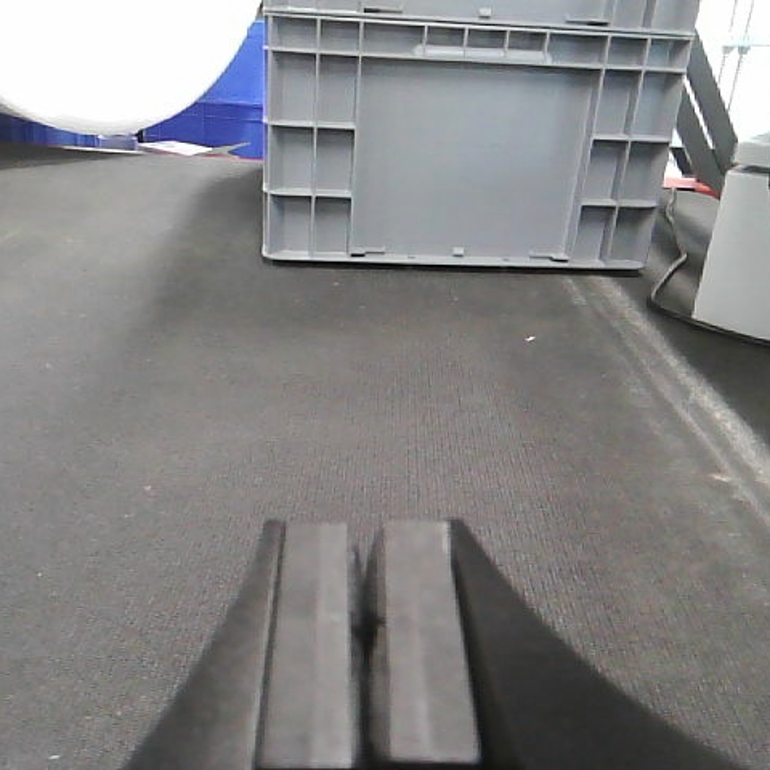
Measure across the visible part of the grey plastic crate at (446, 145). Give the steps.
Actual span ~ 37.8 cm
Edges: (268, 136), (666, 157)
Apparent span = sqrt((666 - 268)**2 + (157 - 136)**2) = 399 px
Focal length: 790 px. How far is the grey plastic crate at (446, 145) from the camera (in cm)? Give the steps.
Depth = focal length * actual span / apparent span = 790 * 37.8 / 399 = 74.8 cm
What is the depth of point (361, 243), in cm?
78.4
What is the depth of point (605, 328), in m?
0.666
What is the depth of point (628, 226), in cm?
79.2
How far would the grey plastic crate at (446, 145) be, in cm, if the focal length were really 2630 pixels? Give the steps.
Depth = focal length * actual span / apparent span = 2630 * 37.8 / 399 = 249.2 cm
